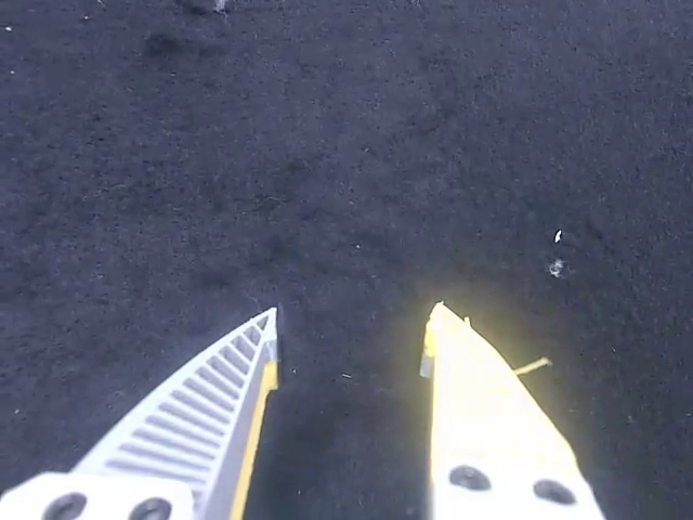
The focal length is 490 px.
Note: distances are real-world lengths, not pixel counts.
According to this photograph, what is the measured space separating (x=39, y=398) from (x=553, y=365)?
194mm

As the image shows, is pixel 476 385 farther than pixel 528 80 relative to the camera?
No

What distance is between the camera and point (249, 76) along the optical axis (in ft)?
0.695

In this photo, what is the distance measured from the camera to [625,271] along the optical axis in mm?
243

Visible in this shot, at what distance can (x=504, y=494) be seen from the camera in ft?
0.241

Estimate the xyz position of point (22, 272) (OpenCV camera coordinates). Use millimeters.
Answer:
(-101, 6, 161)

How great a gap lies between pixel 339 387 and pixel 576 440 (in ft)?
0.342

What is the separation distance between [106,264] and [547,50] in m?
0.254

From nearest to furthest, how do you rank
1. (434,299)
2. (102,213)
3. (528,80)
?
(102,213) → (434,299) → (528,80)

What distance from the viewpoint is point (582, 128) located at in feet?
0.871

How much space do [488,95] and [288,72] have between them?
0.347 feet

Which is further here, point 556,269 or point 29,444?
point 556,269

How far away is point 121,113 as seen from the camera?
18.9 cm

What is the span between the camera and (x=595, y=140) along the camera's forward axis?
0.266 meters

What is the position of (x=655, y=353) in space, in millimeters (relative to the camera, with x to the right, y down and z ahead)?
(151, 47, 232)

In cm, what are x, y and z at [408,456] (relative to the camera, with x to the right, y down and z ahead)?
(2.7, 7.4, 18.0)

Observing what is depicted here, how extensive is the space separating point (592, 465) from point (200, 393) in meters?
0.178

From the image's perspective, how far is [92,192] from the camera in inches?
6.92

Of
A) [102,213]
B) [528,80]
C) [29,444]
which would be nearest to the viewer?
[29,444]

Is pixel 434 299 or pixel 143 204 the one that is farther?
pixel 434 299

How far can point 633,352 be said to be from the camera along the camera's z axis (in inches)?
9.00

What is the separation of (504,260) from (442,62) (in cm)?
10.6

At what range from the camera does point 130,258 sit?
0.566 ft
